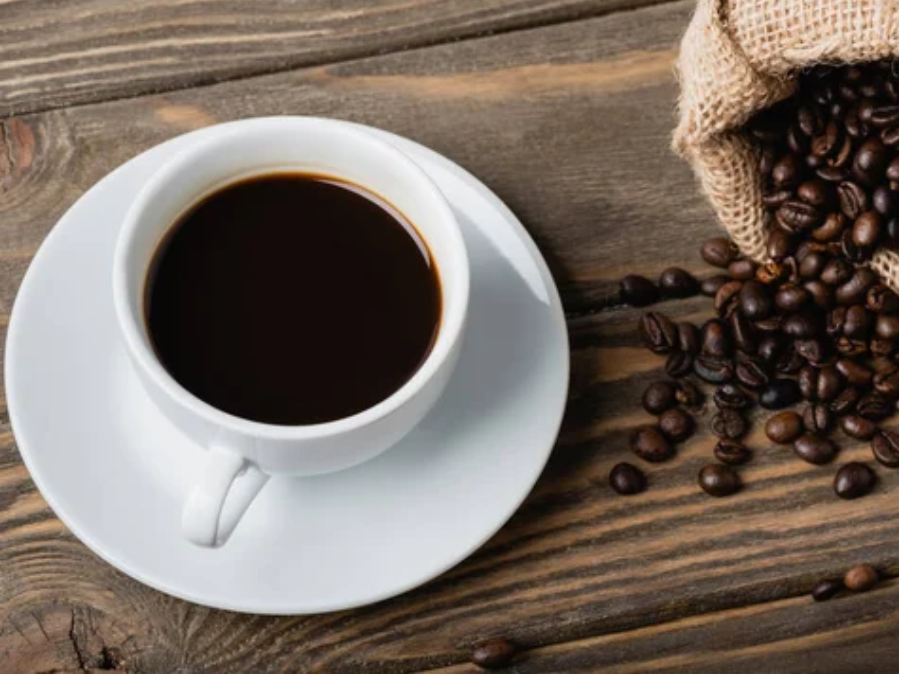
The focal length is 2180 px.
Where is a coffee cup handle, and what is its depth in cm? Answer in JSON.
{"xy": [218, 498], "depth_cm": 53.7}
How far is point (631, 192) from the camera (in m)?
0.656
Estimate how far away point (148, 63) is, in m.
0.659
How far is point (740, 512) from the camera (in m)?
0.632
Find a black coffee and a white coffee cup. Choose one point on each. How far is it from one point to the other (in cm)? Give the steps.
Black coffee: at (294, 301), depth ≈ 57.2 cm
White coffee cup: at (246, 432), depth ≈ 53.3 cm
Gap across the image ≈ 3.3 cm
Depth gap = 57.2 - 53.3 = 3.9 cm
Distance = √(gap across the image² + depth gap²) = √(3.3² + 3.9²) = 5.1 cm
